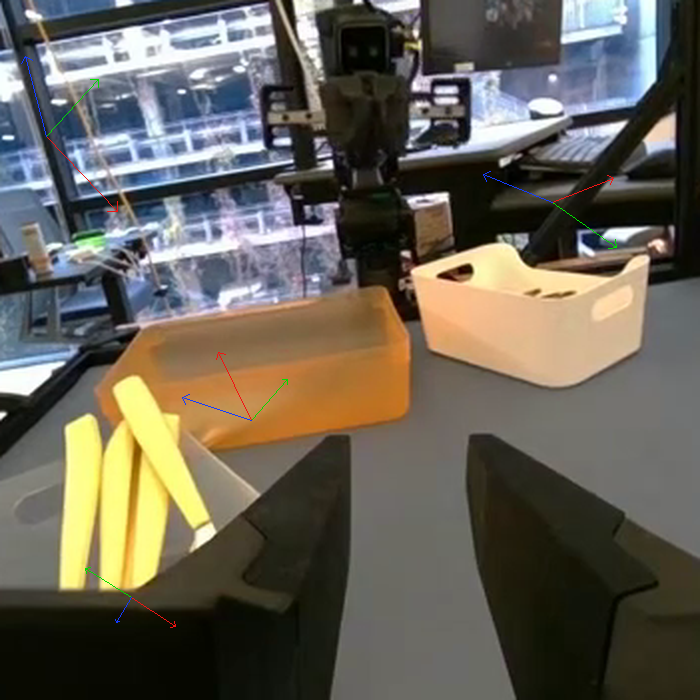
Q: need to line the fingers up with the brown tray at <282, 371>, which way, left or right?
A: That's left.
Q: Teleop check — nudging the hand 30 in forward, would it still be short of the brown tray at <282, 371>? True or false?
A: False.
